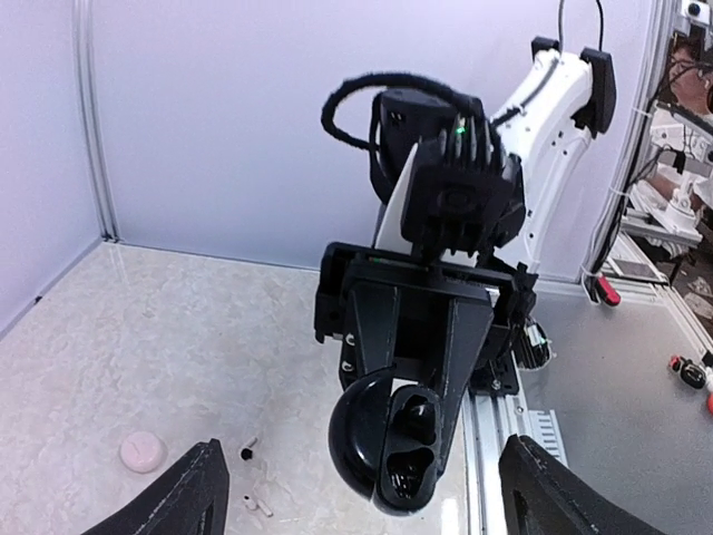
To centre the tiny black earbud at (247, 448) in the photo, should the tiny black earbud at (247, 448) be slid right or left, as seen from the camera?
Right
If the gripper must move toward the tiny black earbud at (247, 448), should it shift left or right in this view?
Left
